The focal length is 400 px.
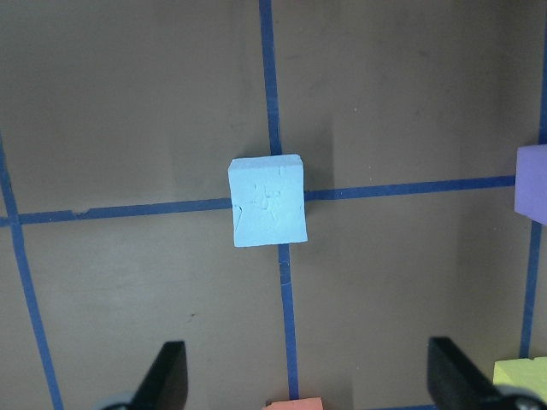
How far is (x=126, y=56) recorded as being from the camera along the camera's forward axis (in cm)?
33.0

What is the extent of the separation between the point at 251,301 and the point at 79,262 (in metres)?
0.167

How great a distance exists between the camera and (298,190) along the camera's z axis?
11.78 inches

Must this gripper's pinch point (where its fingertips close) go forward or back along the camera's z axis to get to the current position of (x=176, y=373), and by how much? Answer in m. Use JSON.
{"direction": "back", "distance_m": 0.029}

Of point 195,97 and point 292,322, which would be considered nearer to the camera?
point 195,97

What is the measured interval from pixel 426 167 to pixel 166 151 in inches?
9.10

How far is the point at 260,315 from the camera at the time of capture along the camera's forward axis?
390 millimetres

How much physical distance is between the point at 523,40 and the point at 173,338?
0.415m

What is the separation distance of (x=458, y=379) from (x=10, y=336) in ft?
1.394

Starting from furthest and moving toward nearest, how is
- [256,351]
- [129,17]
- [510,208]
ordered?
[256,351], [510,208], [129,17]

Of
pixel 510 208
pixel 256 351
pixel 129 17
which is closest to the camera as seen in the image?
pixel 129 17

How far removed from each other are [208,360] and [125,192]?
0.613 feet

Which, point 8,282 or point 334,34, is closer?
point 334,34

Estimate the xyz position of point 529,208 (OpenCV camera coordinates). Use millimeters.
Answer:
(219, 3, 342)

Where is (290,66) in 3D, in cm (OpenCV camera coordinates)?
(1.2, -11.7, 33.4)

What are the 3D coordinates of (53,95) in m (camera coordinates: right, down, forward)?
(-0.188, -0.093, 0.337)

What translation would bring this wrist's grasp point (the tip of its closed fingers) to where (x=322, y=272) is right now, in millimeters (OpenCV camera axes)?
(33, 6, 219)

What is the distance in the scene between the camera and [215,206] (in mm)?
362

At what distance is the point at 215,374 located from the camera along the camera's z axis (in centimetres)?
40.5

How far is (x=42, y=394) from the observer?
0.407 meters

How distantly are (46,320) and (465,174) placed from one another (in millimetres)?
420

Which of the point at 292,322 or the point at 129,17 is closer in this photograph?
the point at 129,17

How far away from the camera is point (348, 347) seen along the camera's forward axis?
0.399 metres

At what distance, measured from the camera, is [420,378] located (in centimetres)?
40.9

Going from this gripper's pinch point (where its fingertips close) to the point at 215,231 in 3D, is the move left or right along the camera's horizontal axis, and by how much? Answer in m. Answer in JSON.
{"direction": "left", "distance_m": 0.067}

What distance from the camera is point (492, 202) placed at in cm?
36.4

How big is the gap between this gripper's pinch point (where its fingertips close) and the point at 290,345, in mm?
252
